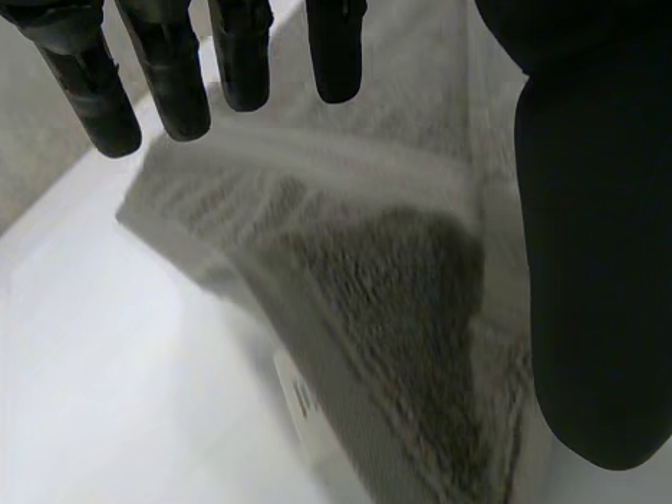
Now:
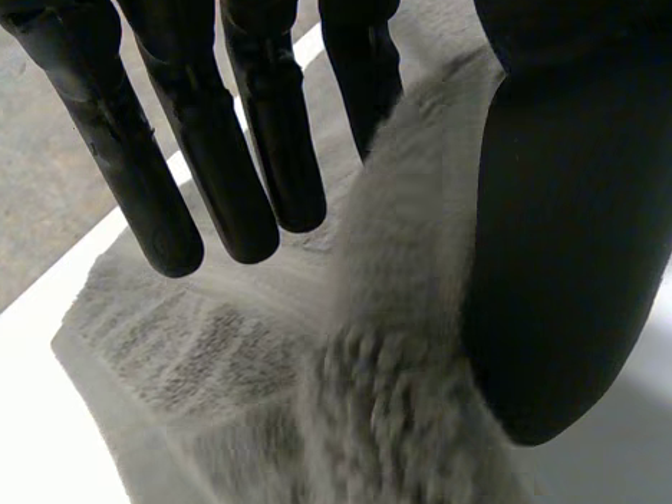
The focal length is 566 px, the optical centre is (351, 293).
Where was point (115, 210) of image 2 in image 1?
[143, 102]
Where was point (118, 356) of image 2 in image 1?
[192, 222]
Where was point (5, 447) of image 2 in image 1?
[85, 300]
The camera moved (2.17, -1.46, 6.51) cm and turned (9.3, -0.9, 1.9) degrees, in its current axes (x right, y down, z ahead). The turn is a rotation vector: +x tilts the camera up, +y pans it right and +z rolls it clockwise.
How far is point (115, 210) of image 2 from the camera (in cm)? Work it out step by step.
Same point in image 1: (143, 102)
Lens distortion: small
Without the rotation = (143, 102) rotated by (-9.3, 0.9, -1.9) degrees = (156, 207)
Shift in x = 156 − 115 = 41 px
Pixels from centre = 156 − 351 = -195 px
Depth = (focal length × move right − pixels from centre × move ahead) ÷ shift = (566 × 2.17 − (-195) × 6.51) ÷ 41 = (1228.22 − (-1269.45)) ÷ 41 = 2497.67 ÷ 41 = 60.9 cm
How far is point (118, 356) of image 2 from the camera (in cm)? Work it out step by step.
Same point in image 1: (192, 222)
Lens distortion: small
Without the rotation = (192, 222) rotated by (-9.3, 0.9, -1.9) degrees = (202, 319)
Shift in x = 202 − 118 = 84 px
Pixels from centre = 202 − 351 = -149 px
Depth = (focal length × move right − pixels from centre × move ahead) ÷ shift = (566 × 2.17 − (-149) × 6.51) ÷ 84 = (1228.22 − (-969.99)) ÷ 84 = 2198.21 ÷ 84 = 26.2 cm
